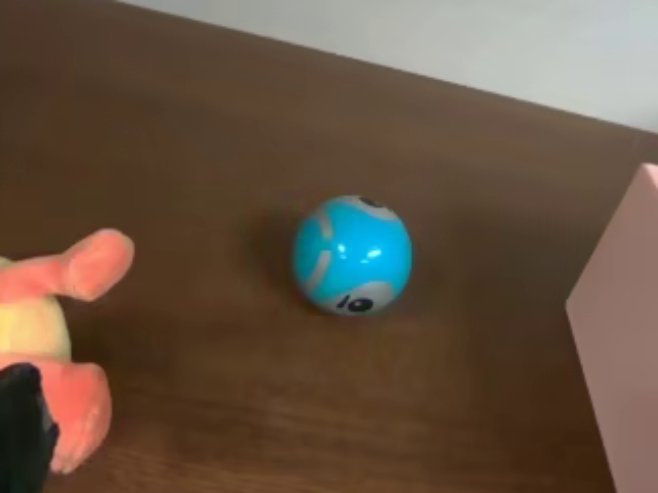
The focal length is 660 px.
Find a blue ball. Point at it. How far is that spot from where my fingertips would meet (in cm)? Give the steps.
Where the fingertips would meet: at (365, 396), depth ≈ 9.5 cm
Blue ball: at (353, 255), depth ≈ 31.0 cm
Ahead = object depth - fingertip depth = 31.0 - 9.5 = 21.5 cm
Right of the fingertips ≈ -0.8 cm
Down from the fingertips ≈ 1.0 cm
Straight-line distance = √(ahead² + right² + down²) = √(21.5² + (-0.8)² + 1.0²) = 21.5 cm
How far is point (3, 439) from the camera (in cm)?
8.3
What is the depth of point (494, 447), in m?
0.296
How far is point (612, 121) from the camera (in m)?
0.641
